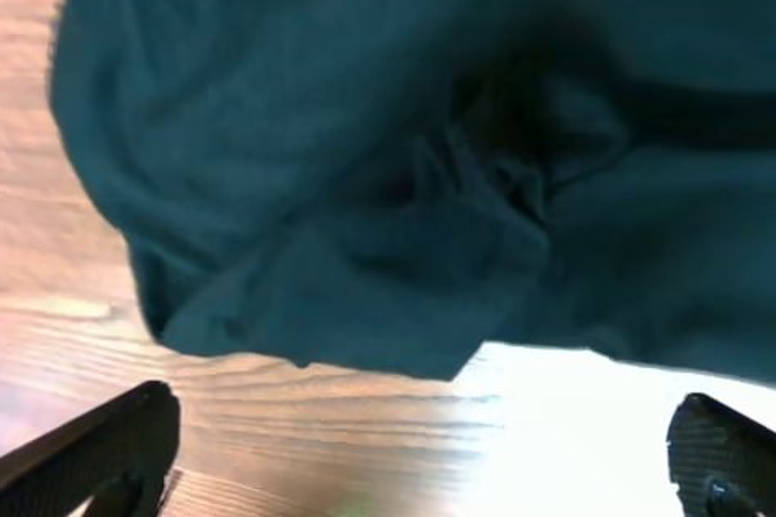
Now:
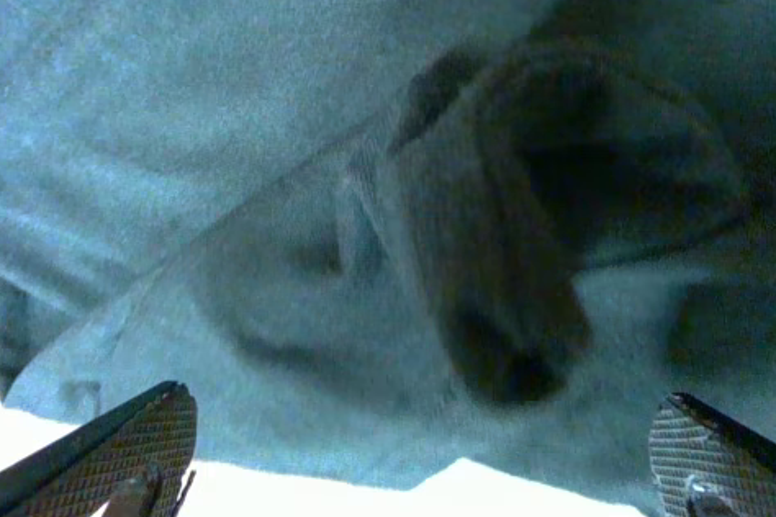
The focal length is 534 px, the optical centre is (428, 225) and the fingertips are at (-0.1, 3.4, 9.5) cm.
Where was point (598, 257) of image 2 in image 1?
[561, 178]
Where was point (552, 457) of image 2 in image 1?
[546, 322]
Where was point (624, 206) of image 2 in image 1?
[567, 151]
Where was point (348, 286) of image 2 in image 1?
[419, 208]
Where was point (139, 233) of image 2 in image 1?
[255, 208]
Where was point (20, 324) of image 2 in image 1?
[160, 286]
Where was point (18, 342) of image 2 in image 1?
[158, 300]
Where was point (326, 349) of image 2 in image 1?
[405, 254]
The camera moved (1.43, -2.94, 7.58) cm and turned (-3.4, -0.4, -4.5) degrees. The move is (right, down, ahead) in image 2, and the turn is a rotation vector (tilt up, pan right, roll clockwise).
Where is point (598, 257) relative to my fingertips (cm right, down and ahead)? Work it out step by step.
Match in image 1: (561, 178)
Lens distortion: small
With the camera's turn undone = (561, 178) rotated by (3.4, 0.4, 4.5) degrees = (570, 157)
Parallax in y = 157 - 257 = -100 px
Pixels from centre = 157 - 225 = -68 px
Depth = (focal length * move down - pixels from centre * move ahead) / parallax = (534 * (-2.94) - (-68) * 7.58) / (-100) = (-1569.96 - (-515.44)) / (-100) = -1054.52 / (-100) = 10.5 cm
Right of the camera = (x - centre x) * depth / focal length = (598 - 428) * 10.5 / 534 = 3.3 cm
Down from the camera = (y - centre y) * depth / focal length = (257 - 225) * 10.5 / 534 = 0.6 cm
From the fingertips = (right, down, depth) - fingertips = (3.3, 0.6, 10.5) - (-0.1, 3.4, 9.5) = (3.4, -2.8, 1.0) cm
Between the fingers? no
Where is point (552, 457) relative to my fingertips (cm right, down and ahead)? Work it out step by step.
Match in image 1: (546, 322)
Lens distortion: small
With the camera's turn undone = (546, 322) rotated by (3.4, 0.4, 4.5) degrees = (542, 299)
Parallax in y = 299 - 457 = -158 px
Pixels from centre = 299 - 225 = 74 px
Depth = (focal length * move down - pixels from centre * move ahead) / parallax = (534 * (-2.94) - 74 * 7.58) / (-158) = (-1569.96 - 560.92) / (-158) = -2130.88 / (-158) = 13.5 cm
Right of the camera = (x - centre x) * depth / focal length = (552 - 428) * 13.5 / 534 = 3.1 cm
Down from the camera = (y - centre y) * depth / focal length = (457 - 225) * 13.5 / 534 = 5.9 cm
From the fingertips = (right, down, depth) - fingertips = (3.1, 5.9, 13.5) - (-0.1, 3.4, 9.5) = (3.2, 2.5, 4.0) cm
Between the fingers? no
